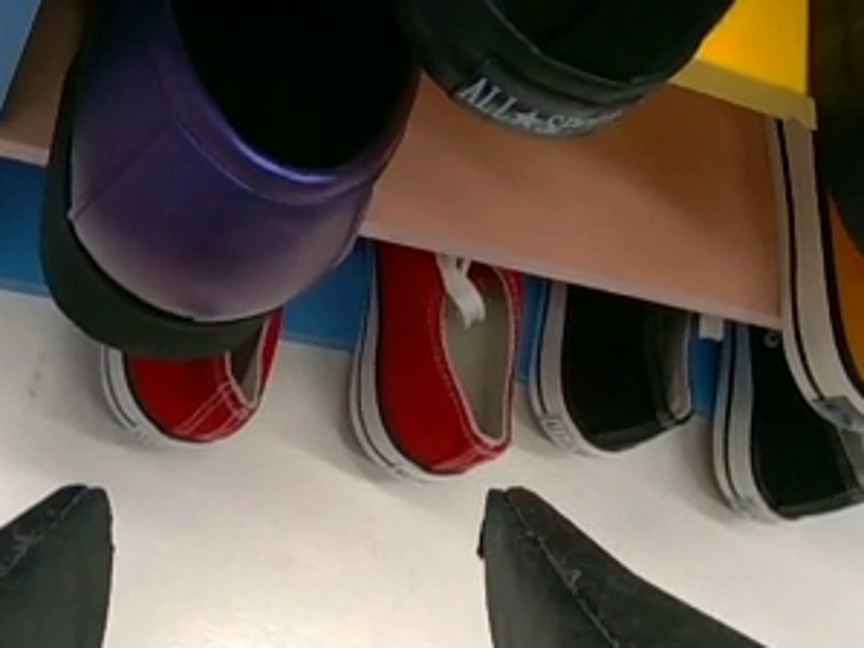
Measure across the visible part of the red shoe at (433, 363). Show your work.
True size ~ 6.9 cm
Edge pixels: (358, 356), (513, 372)
Size in pixels = sqrt((513 - 358)**2 + (372 - 356)**2) = 156 px
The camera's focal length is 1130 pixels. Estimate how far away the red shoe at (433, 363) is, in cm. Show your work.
Distance from the camera = focal length * true size / size in pixels = 1130 * 6.9 / 156 = 50.0 cm
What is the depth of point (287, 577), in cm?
48.9
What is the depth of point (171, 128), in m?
0.255
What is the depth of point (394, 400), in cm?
47.8
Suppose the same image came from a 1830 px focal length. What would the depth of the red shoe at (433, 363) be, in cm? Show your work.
Distance from the camera = focal length * true size / size in pixels = 1830 * 6.9 / 156 = 80.9 cm
